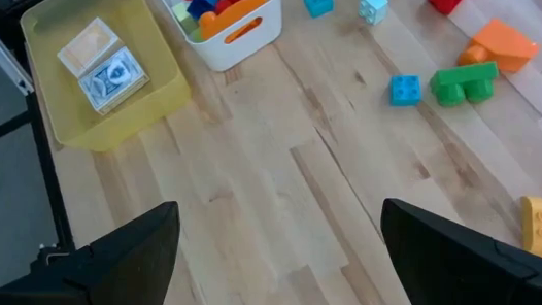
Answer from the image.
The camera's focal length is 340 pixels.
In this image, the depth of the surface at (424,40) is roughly 45.2 centimetres.
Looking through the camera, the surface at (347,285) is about 37.4 centimetres away.
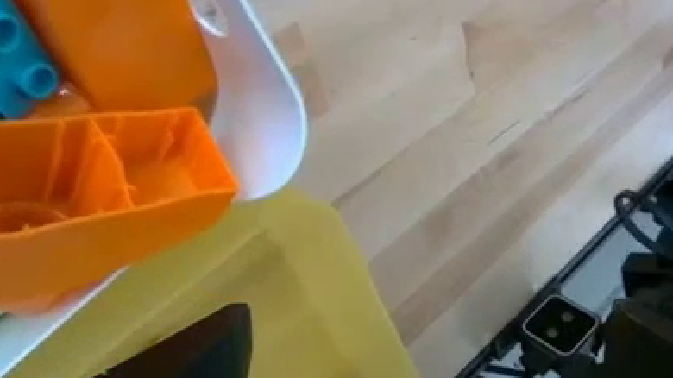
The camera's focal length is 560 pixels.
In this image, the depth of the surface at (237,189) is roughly 16.3 centimetres.
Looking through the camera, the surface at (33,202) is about 15.9 centimetres away.
